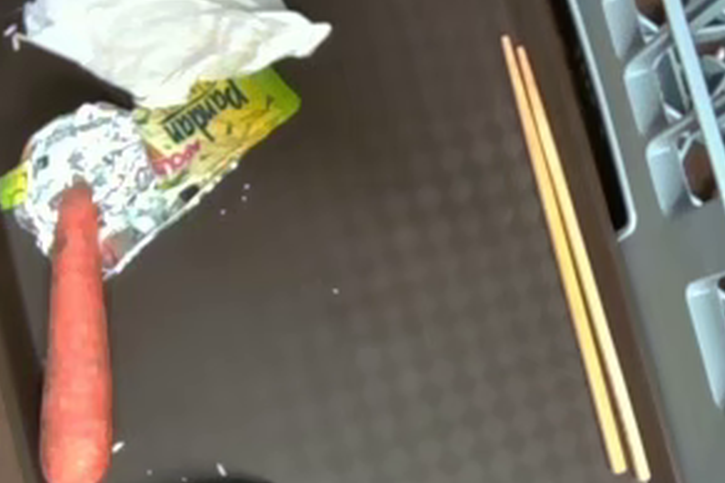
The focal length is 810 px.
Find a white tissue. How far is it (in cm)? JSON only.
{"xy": [168, 18], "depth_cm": 36.9}
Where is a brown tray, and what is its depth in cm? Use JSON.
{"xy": [347, 357], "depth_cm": 39.3}
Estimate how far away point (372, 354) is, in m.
0.396
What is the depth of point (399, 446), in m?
0.394
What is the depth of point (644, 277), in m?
0.412
